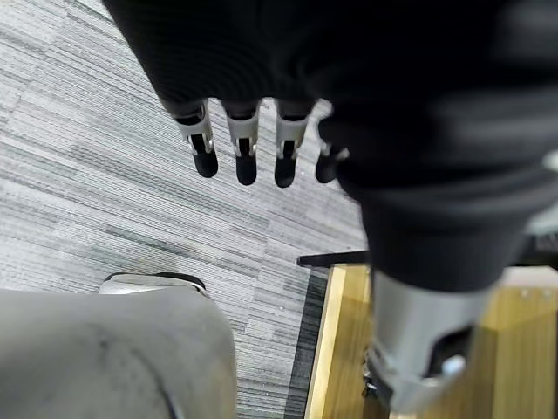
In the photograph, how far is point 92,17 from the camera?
1.767 ft

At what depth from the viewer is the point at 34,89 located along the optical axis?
0.482 metres

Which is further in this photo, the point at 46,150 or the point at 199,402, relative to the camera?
the point at 46,150

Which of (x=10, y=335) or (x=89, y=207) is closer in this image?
(x=10, y=335)

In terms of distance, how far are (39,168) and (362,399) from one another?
0.736m

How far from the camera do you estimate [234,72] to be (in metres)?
0.073

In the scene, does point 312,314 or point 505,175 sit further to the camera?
point 312,314

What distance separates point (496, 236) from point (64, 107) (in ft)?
2.198

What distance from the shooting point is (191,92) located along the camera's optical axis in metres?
0.085

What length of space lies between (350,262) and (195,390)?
0.423 metres

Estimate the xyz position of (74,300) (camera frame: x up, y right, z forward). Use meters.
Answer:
(-0.034, -0.096, 0.125)

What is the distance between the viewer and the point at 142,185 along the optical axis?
1.771ft

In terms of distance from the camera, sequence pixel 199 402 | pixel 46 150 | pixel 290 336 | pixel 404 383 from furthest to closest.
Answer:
pixel 290 336
pixel 46 150
pixel 199 402
pixel 404 383

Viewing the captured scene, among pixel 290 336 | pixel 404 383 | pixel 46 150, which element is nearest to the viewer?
pixel 404 383

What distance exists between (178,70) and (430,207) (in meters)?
0.071

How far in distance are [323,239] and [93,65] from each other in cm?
61.7

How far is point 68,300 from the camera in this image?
0.123 m

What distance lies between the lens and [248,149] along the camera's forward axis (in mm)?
166

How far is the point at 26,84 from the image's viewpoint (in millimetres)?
477

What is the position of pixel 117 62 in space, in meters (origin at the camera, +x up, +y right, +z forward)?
(0.331, -0.340, 0.548)

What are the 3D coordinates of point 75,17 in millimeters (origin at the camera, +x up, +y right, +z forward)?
(409, -413, 525)

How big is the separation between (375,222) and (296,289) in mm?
619

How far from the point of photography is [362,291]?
1.934 feet
